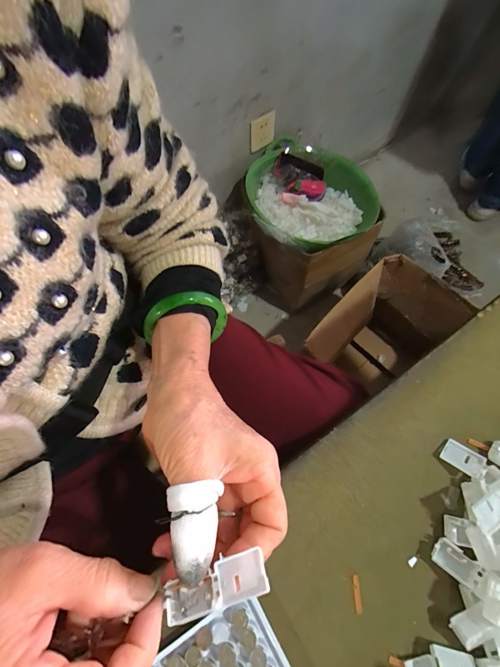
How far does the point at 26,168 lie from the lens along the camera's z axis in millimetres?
148

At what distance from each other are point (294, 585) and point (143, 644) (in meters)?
0.117

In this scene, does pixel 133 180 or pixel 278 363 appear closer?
pixel 133 180

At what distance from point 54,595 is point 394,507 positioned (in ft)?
0.745

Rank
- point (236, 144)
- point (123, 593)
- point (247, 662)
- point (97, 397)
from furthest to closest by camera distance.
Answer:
point (236, 144) > point (97, 397) > point (247, 662) > point (123, 593)

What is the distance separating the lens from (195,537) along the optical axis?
0.150m

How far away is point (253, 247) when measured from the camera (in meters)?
0.985

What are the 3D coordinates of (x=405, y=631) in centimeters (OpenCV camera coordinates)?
(10.7, 20.4, 20.3)

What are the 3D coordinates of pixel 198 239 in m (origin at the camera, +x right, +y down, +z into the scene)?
(-0.050, -0.091, 0.287)

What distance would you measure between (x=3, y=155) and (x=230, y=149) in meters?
0.850

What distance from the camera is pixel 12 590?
0.430ft

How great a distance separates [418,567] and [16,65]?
376mm

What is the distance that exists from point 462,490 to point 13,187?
35.3 centimetres

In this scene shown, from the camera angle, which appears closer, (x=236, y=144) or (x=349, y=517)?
(x=349, y=517)

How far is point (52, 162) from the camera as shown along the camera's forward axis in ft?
0.511

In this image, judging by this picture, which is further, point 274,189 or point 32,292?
point 274,189

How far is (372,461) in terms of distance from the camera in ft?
0.814

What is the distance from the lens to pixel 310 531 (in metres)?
0.226

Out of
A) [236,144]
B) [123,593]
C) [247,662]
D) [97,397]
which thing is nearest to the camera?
[123,593]

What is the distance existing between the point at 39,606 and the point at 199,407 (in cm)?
11.2

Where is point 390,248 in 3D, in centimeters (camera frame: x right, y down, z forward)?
(45.8, -27.8, 97.7)

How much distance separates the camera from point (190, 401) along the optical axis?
18.2cm

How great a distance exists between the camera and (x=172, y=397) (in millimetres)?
184
